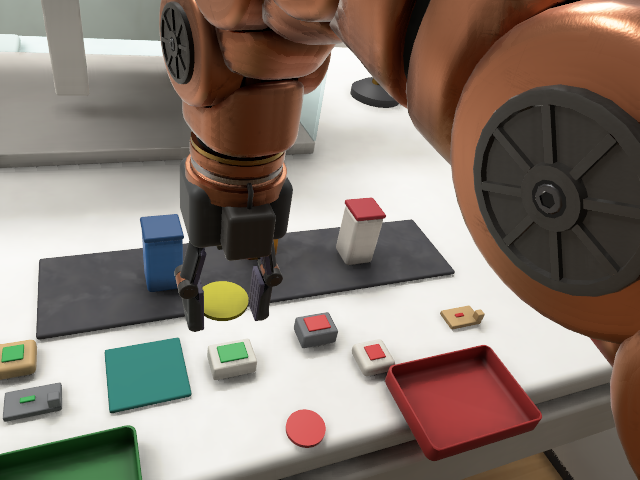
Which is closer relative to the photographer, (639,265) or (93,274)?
(639,265)

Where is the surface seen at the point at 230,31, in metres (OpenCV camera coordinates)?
(-0.043, -0.101, 0.251)

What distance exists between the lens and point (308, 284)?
2.548 ft

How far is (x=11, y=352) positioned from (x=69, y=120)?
56.4 cm

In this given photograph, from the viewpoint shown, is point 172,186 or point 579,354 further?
point 172,186

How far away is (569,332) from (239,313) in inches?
22.70

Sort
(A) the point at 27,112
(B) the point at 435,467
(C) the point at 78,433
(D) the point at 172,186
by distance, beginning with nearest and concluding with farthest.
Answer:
(C) the point at 78,433 → (B) the point at 435,467 → (D) the point at 172,186 → (A) the point at 27,112

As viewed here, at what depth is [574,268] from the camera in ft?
0.384

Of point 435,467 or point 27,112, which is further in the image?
point 27,112

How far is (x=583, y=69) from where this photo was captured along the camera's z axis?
0.100m

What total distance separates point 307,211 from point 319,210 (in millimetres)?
24

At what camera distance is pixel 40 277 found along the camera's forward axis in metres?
0.703

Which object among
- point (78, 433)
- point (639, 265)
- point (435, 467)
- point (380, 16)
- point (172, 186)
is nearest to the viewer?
point (639, 265)

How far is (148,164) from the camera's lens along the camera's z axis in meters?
0.980

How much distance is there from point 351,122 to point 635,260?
120.5cm

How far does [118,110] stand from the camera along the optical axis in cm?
106.6

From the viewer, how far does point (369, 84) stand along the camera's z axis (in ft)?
4.532

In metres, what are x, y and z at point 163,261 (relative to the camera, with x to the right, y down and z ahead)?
(-0.207, 0.028, 0.683)

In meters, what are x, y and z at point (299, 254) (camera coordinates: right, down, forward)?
(-0.033, 0.023, 0.828)

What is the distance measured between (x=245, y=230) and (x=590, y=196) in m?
0.252

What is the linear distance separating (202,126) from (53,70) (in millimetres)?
811

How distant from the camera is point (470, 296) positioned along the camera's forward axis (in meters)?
0.826

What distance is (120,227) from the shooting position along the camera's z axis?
82.3cm
